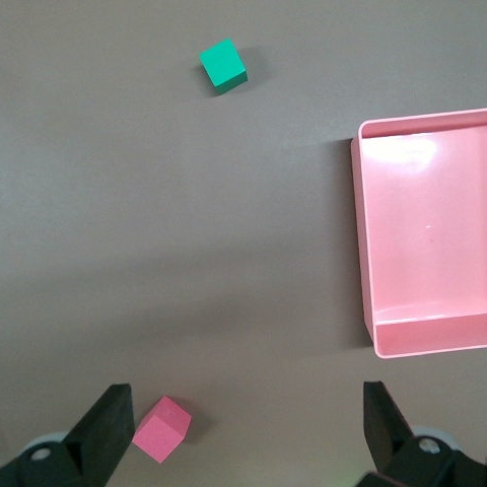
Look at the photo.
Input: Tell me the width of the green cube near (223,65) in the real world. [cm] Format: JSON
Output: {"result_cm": 5.0}
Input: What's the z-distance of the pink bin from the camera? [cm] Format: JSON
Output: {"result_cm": 60.3}
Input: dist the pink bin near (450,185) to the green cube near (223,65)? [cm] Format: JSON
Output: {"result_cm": 38.0}
